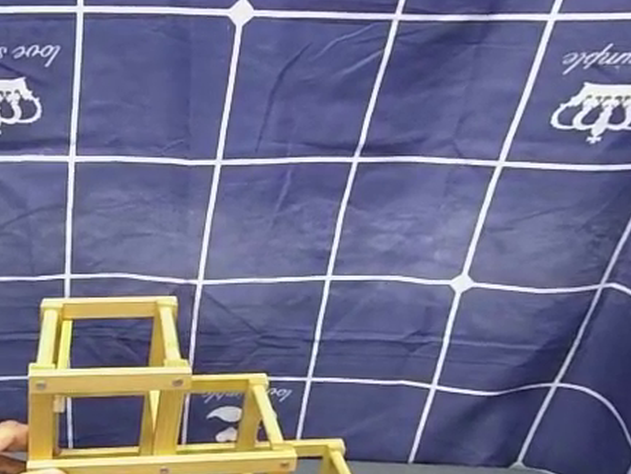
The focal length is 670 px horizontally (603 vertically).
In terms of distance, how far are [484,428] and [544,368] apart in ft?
0.387

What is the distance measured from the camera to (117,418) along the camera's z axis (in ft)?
2.806

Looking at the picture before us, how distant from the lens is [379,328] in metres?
0.835

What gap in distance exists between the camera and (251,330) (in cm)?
79.7

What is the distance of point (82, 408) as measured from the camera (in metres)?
0.820

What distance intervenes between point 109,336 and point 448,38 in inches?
19.98

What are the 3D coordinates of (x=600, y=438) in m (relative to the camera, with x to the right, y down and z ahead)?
(0.330, 0.268, 0.866)

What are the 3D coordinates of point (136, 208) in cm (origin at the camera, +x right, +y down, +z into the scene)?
(-19.2, -3.5, 70.7)

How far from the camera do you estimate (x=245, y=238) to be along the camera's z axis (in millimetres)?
747

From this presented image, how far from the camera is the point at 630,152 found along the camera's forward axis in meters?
0.756

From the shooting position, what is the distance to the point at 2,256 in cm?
67.6

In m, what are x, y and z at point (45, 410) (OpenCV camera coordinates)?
(-0.208, 0.150, 0.484)

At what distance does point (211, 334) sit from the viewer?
0.785m

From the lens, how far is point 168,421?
53.2cm

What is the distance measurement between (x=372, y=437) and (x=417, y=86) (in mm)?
496
